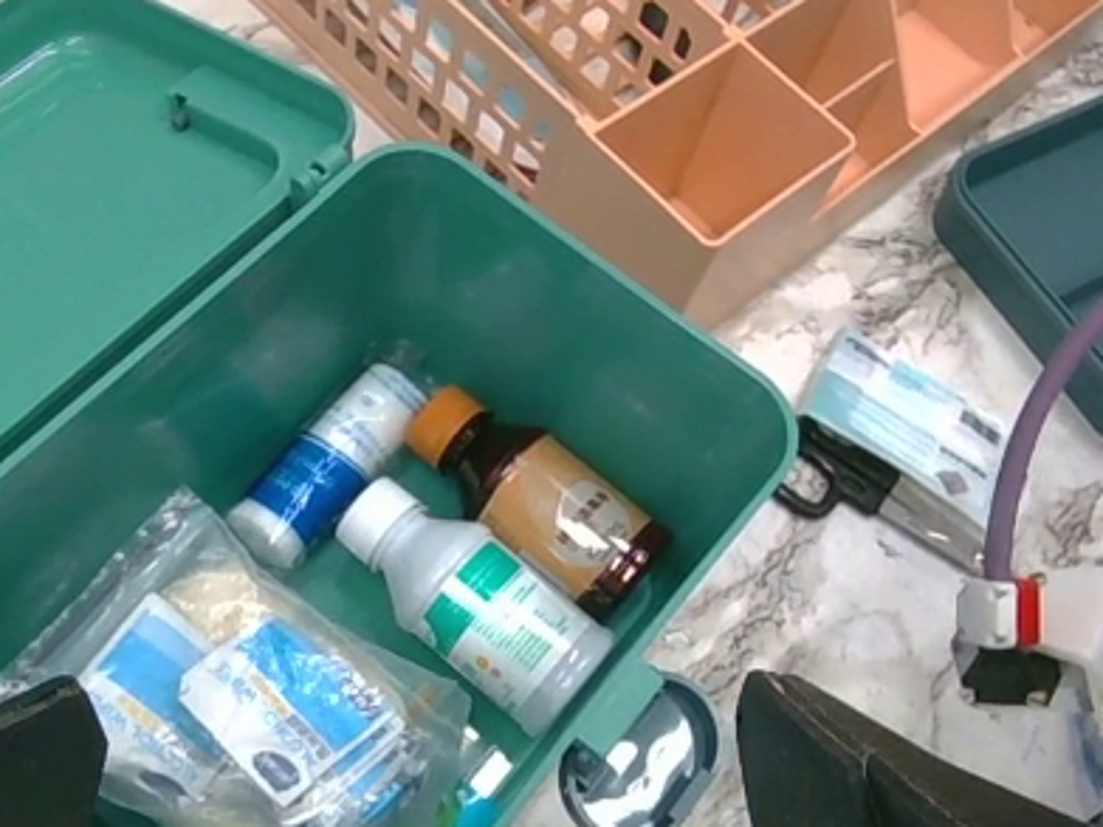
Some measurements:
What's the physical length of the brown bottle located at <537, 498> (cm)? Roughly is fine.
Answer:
It's 10 centimeters long.
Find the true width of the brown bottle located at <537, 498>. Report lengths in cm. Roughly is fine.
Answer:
I'd estimate 4 centimeters.
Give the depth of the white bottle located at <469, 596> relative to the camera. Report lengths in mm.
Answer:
366 millimeters, roughly.
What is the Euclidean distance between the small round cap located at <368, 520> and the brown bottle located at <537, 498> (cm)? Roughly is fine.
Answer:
Roughly 6 centimeters.
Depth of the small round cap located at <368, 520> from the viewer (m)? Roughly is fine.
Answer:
0.38 meters from the camera.
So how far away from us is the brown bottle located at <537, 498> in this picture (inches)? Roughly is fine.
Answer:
Estimated at 15 inches.
